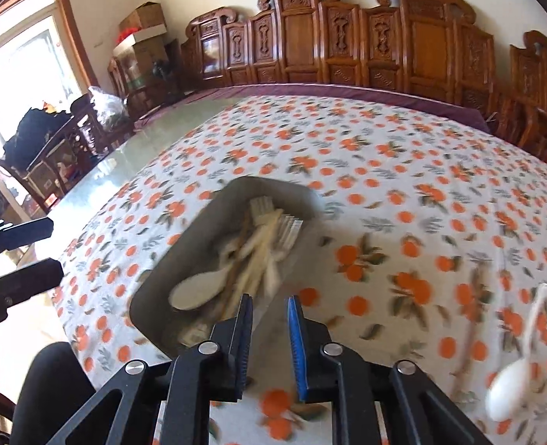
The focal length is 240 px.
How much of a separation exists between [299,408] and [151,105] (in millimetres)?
1954

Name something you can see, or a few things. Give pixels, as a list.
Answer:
- white spoon (514, 386)
- dark chopstick (467, 355)

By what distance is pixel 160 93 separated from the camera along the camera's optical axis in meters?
1.522

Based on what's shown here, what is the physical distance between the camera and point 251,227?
0.969 feet

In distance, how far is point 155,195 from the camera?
0.408 m

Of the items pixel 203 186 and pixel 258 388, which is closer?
pixel 258 388

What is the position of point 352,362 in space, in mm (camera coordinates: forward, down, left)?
(66, 45, -26)

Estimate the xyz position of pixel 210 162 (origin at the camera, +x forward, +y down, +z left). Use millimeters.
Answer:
(448, -118, 121)

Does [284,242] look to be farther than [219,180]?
No

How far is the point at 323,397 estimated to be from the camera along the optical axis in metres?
0.060

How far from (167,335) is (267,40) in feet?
5.165

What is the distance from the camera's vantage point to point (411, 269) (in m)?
0.219

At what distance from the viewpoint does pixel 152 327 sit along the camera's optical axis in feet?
0.672

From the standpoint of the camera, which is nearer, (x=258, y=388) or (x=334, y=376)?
(x=334, y=376)

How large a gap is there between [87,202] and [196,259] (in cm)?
46.4

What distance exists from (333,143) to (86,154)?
4.044 ft

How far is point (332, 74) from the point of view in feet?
3.628

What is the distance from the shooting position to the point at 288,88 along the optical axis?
1133mm
